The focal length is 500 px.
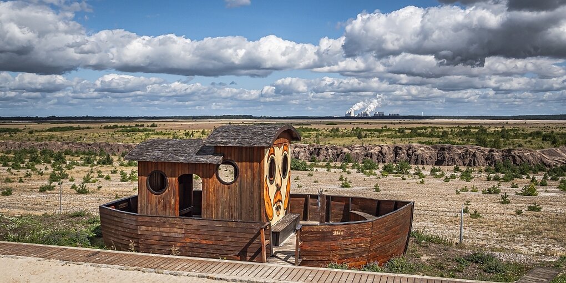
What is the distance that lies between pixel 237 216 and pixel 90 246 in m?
5.09

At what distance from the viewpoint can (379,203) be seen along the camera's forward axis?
641 inches

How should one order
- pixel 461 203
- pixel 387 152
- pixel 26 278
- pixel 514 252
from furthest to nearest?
pixel 387 152 → pixel 461 203 → pixel 514 252 → pixel 26 278

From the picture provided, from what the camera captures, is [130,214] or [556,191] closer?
[130,214]

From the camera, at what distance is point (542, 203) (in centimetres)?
2653

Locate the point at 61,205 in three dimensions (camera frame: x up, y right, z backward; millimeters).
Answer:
(-3070, -10591, -24125)

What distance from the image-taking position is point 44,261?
41.2 feet

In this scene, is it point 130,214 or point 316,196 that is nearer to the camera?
point 130,214

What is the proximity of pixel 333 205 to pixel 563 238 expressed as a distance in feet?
27.9

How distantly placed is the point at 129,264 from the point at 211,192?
113 inches

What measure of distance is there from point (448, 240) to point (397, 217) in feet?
15.3

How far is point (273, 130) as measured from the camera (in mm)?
13828

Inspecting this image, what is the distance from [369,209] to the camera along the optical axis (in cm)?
1645

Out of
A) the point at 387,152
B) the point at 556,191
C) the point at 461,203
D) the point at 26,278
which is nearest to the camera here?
the point at 26,278

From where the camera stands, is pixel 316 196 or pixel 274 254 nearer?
pixel 274 254

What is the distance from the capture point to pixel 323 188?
31141 millimetres

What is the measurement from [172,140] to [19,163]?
120 ft

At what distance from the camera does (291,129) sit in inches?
591

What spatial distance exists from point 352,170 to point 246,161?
30.6 meters

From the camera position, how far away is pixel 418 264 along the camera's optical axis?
13859 mm

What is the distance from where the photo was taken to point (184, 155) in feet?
45.4

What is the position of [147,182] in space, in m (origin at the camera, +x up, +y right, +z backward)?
(-1.15, -3.82, -14.23)

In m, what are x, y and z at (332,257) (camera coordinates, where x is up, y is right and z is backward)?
(-2.81, 1.19, -12.18)
